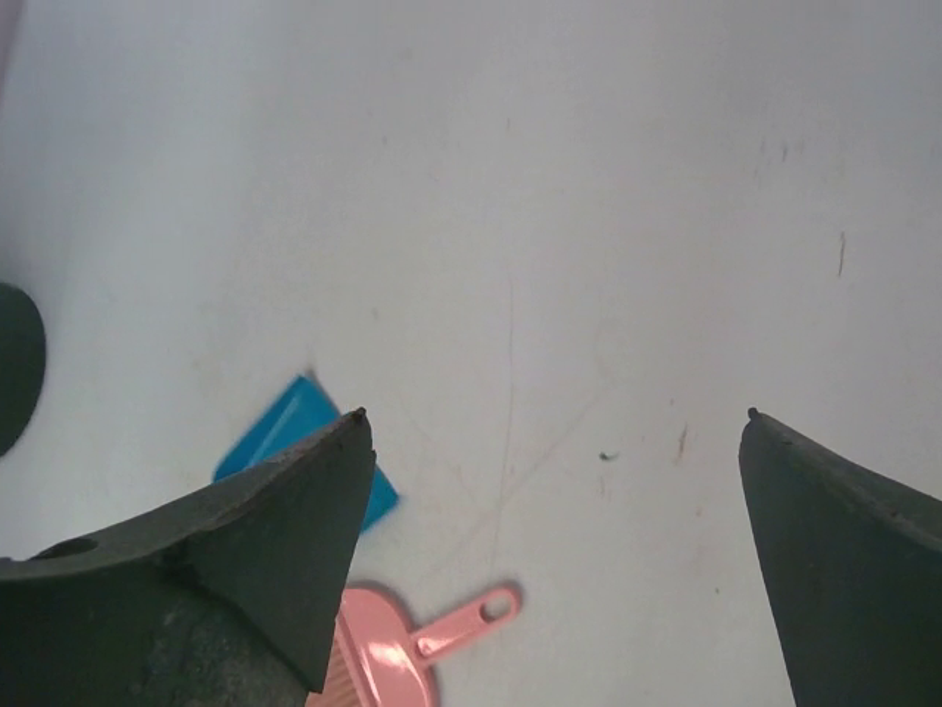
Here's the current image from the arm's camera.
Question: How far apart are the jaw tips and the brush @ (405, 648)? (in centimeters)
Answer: Roughly 33.6 centimetres

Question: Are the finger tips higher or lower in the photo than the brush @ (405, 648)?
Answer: Higher

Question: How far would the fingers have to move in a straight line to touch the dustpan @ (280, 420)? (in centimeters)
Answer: Roughly 39.0 centimetres

